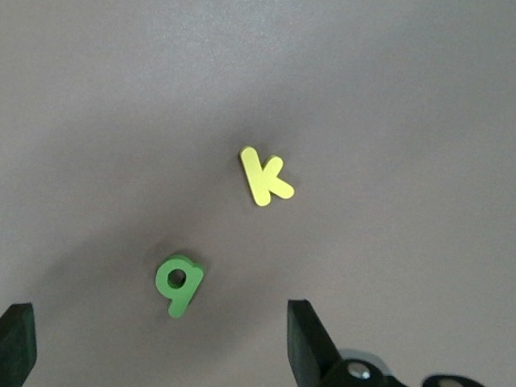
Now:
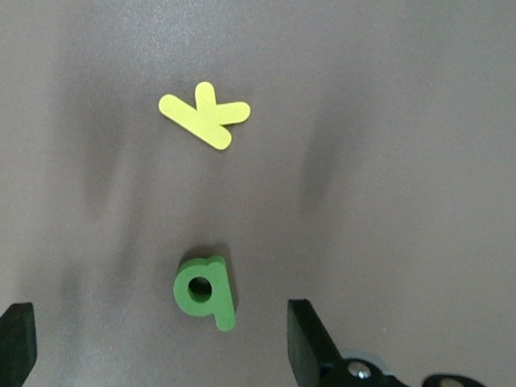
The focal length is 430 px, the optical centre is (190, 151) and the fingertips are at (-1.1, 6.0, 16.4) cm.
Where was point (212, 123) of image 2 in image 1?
[264, 185]
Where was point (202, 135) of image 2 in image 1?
[254, 188]
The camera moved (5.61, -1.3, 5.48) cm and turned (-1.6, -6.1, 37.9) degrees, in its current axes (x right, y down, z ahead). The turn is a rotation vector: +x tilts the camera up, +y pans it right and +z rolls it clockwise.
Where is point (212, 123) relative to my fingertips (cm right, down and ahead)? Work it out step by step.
In image 1: (264, 185)
Lens distortion: small
With the camera's turn undone = (264, 185) rotated by (1.6, 6.1, -37.9) degrees = (311, 106)
Disparity in x = 311 - 212 = 99 px
Pixels from centre = 311 - 190 = 121 px
Depth = (focal length · move right - pixels from centre · move ahead) / disparity = (430 · 5.61 - 121 · 5.48) / 99 = (2412.3 - 663.08) / 99 = 1749.22 / 99 = 17.7 cm
Right of the camera = (x - centre x) · depth / focal length = (212 - 190) · 17.7 / 430 = 0.9 cm
Down from the camera = (y - centre y) · depth / focal length = (123 - 151) · 17.7 / 430 = -1.2 cm
Offset = (right, down, depth) - fingertips = (0.9, -1.2, 17.7) - (-1.1, 6.0, 16.4) = (2.0, -7.2, 1.3) cm
Between the fingers? no
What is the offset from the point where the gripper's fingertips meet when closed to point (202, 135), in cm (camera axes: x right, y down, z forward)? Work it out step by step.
In image 1: (254, 188)
Lens distortion: small
With the camera's turn undone = (254, 188) rotated by (1.6, 6.1, -37.9) degrees = (304, 115)
Disparity in x = 304 - 202 = 102 px
Pixels from centre = 304 - 190 = 114 px
Depth = (focal length · move right - pixels from centre · move ahead) / disparity = (430 · 5.61 - 114 · 5.48) / 102 = (2412.3 - 624.72) / 102 = 1787.58 / 102 = 17.5 cm
Right of the camera = (x - centre x) · depth / focal length = (202 - 190) · 17.5 / 430 = 0.5 cm
Down from the camera = (y - centre y) · depth / focal length = (135 - 151) · 17.5 / 430 = -0.7 cm
Offset = (right, down, depth) - fingertips = (0.5, -0.7, 17.5) - (-1.1, 6.0, 16.4) = (1.6, -6.7, 1.1) cm
Between the fingers? no
